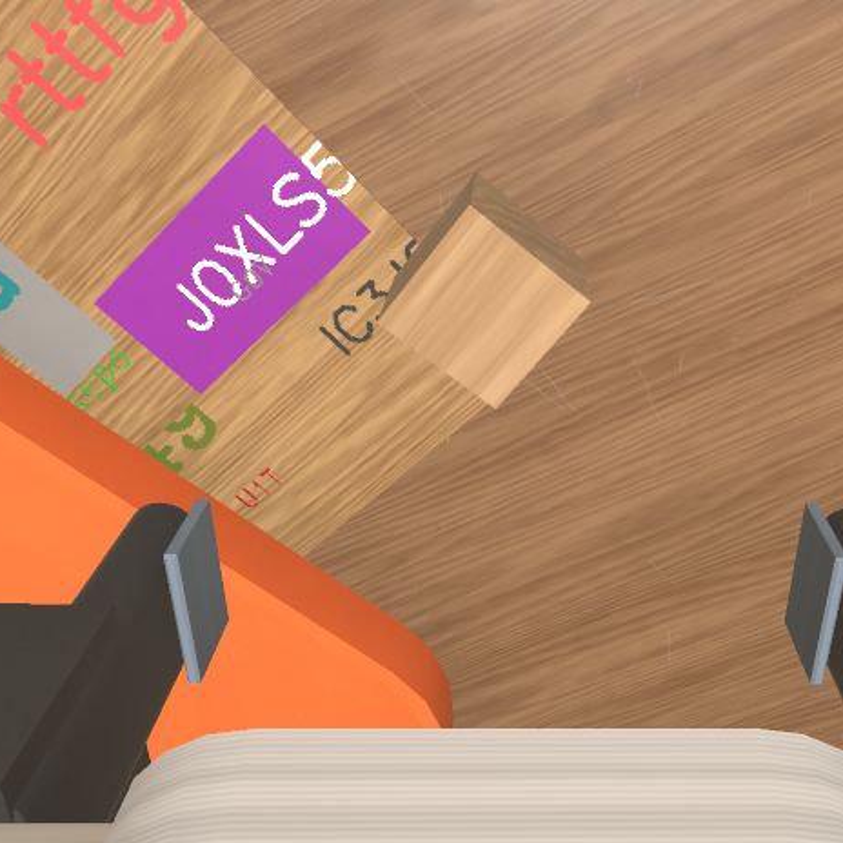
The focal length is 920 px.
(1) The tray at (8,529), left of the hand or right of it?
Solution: left
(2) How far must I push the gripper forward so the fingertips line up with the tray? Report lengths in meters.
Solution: 0.144
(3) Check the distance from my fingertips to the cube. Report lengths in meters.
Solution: 0.106
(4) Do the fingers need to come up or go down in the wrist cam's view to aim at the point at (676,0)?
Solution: up
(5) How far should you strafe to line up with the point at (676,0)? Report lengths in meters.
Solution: right 0.045
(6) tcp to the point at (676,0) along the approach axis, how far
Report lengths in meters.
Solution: 0.145
